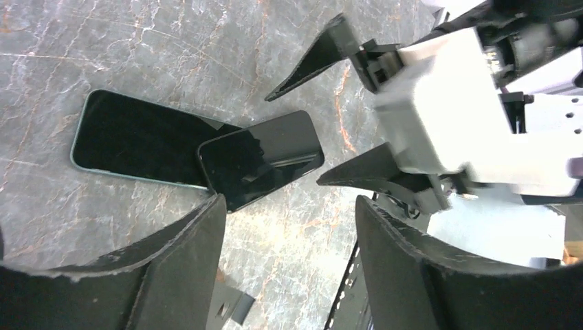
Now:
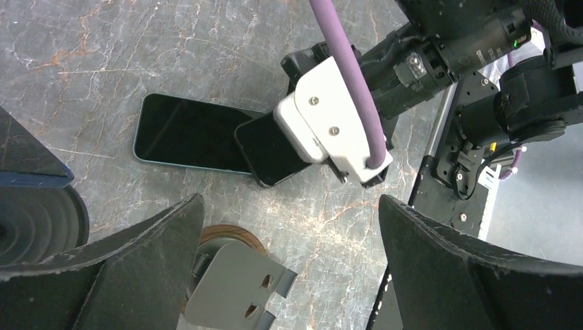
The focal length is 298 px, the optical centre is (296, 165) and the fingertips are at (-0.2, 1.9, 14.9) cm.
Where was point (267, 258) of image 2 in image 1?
[223, 283]
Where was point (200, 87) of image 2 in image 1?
[157, 88]
